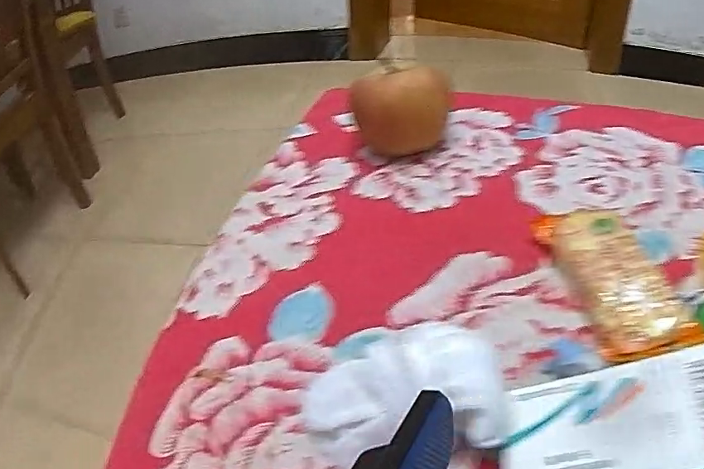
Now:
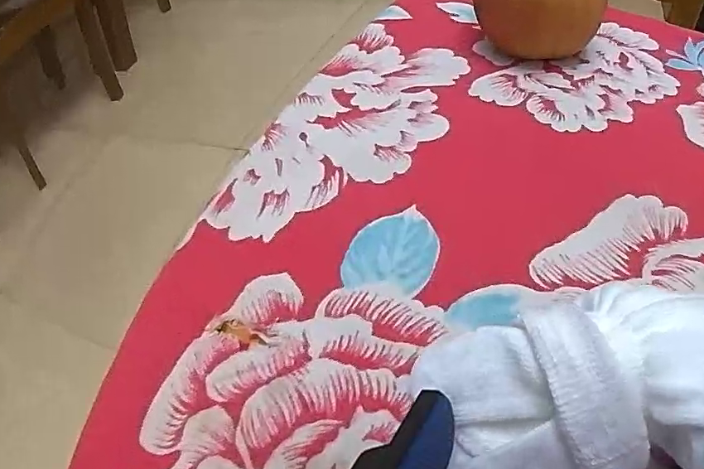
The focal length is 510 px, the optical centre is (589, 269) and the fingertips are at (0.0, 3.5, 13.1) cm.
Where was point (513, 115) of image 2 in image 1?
[384, 205]
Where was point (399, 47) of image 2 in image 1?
[305, 161]
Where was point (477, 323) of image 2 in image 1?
[347, 357]
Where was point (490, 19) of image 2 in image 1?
[366, 130]
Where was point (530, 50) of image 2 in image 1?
[399, 150]
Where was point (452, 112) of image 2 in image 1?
[342, 209]
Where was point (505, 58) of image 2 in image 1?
[381, 158]
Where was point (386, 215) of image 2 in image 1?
[297, 290]
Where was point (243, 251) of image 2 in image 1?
[206, 325]
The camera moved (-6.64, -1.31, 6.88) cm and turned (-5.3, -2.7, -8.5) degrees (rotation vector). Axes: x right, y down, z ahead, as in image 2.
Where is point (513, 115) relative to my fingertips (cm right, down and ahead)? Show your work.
Match in image 1: (384, 205)
Lens distortion: too large to triangulate
Depth ~ 22.0 cm
Right of the camera ~ -3.4 cm
Down from the camera ~ -6.9 cm
From the fingertips = (right, down, depth) - fingertips = (-3.4, -6.9, 22.0) - (0.0, 3.5, 13.1) = (-3.4, -10.4, 8.9) cm
Would closing now pinch that exact spot? no
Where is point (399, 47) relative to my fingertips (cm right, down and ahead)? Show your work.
Match in image 1: (305, 161)
Lens distortion: too large to triangulate
Depth ~ 23.9 cm
Right of the camera ~ -10.1 cm
Down from the camera ~ -11.8 cm
From the fingertips = (right, down, depth) - fingertips = (-10.1, -11.8, 23.9) - (0.0, 3.5, 13.1) = (-10.1, -15.3, 10.8) cm
Would closing now pinch that exact spot? no
